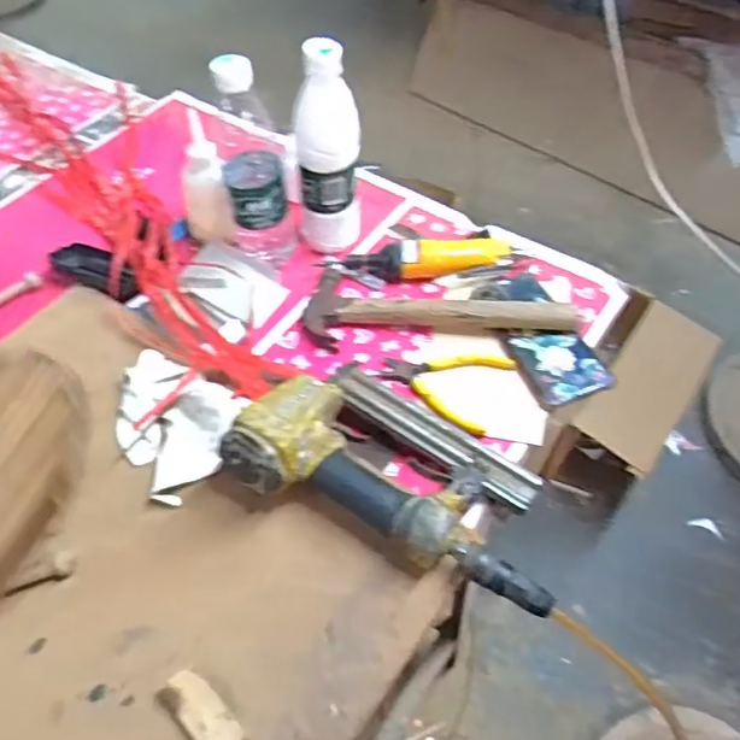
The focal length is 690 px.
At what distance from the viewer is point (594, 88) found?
1558 mm

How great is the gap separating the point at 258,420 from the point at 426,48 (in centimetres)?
165.0

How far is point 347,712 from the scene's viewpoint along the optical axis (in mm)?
483

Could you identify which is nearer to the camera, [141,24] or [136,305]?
[136,305]

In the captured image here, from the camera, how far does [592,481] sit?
4.164ft

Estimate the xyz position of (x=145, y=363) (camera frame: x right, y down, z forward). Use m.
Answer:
(-0.212, -0.006, 0.650)

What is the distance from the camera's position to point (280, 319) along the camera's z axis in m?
0.714

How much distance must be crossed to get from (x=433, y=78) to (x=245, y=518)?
63.97 inches

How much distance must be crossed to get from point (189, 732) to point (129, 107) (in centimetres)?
79.0

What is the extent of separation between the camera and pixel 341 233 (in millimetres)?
756

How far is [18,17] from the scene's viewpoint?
7.210ft

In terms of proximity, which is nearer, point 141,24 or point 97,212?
point 97,212

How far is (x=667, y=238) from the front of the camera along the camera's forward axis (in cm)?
149.9

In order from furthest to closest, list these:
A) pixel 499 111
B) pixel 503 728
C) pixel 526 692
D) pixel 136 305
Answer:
pixel 499 111 > pixel 526 692 > pixel 503 728 > pixel 136 305

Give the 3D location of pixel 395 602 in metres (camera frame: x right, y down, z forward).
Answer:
(0.020, 0.178, 0.530)

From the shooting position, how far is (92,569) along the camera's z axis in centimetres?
54.9

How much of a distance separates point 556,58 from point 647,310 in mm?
753

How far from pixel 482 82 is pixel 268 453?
1532mm

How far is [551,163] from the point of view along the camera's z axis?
166.9cm

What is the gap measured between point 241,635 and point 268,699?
0.049 meters

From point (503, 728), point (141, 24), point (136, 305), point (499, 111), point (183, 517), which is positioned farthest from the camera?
point (141, 24)

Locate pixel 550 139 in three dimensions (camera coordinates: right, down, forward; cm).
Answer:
(42.8, -54.9, 164.0)

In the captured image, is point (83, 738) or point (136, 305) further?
point (136, 305)
